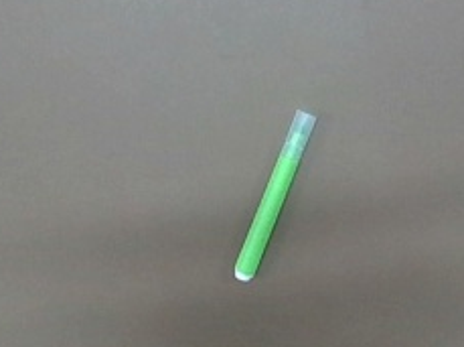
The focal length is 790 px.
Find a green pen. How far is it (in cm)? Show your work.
Pixel: (290, 157)
Opposite edges: (241, 278), (307, 114)
Apparent size = √((307 - 241)² + (278 - 114)²) = 177 px
Actual size ≈ 13.1 cm
Distance = focal length · actual size / apparent size = 790 · 13.1 / 177 = 58.5 cm
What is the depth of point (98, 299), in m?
0.59
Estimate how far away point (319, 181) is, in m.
0.58
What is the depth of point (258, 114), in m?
0.57
